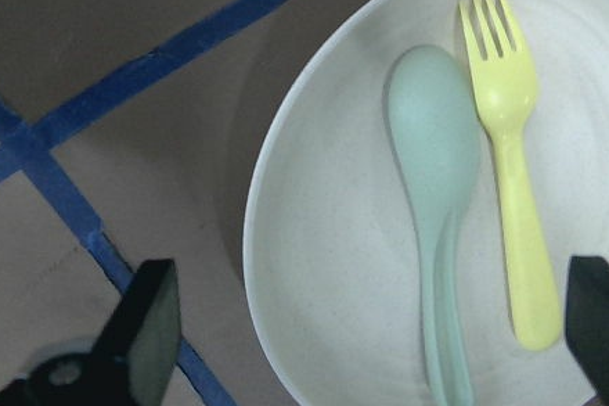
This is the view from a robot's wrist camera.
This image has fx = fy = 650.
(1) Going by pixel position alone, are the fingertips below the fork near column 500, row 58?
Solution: yes
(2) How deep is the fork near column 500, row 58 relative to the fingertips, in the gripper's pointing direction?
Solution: 9.1 centimetres
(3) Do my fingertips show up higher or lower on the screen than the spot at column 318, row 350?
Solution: higher
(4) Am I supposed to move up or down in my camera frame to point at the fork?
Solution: up
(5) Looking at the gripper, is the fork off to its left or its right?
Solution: right
